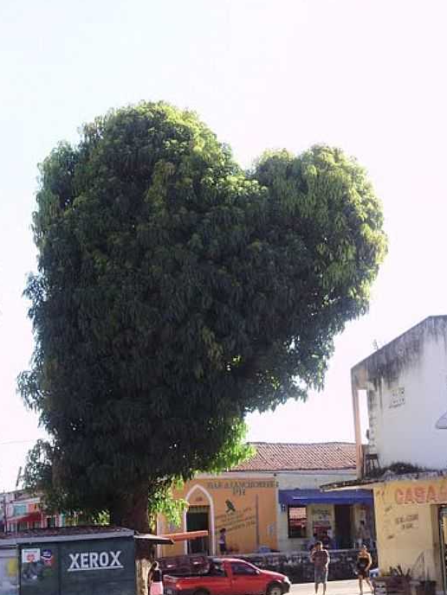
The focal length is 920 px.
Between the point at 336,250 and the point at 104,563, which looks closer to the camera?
the point at 104,563

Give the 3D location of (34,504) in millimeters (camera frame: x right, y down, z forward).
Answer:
(-10203, 11183, 49759)

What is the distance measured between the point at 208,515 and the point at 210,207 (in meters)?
24.3

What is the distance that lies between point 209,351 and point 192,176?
3.65 metres

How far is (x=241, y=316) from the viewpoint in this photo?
18048mm

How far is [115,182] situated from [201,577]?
13.7m

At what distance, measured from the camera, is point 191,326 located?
58.1ft

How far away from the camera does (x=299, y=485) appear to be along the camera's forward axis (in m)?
42.3

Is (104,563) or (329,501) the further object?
(329,501)

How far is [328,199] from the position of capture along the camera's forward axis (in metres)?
19.0

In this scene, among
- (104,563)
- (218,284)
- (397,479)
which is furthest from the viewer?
(397,479)

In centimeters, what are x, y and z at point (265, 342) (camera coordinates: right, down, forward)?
(86, 93, 1889)

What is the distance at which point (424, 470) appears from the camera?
23.4 m

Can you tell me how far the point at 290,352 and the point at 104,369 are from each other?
385 centimetres

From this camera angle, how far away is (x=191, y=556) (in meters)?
33.4

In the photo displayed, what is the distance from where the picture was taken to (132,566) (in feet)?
47.0

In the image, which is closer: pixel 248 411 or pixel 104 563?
pixel 104 563

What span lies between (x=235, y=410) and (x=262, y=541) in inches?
946

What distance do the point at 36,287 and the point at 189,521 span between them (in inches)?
905

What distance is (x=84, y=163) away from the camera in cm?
2016

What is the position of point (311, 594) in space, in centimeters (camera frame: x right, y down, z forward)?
(271, 917, 2847)

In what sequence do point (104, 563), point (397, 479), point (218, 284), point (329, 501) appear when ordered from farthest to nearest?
1. point (329, 501)
2. point (397, 479)
3. point (218, 284)
4. point (104, 563)

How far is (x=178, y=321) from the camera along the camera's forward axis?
17902mm
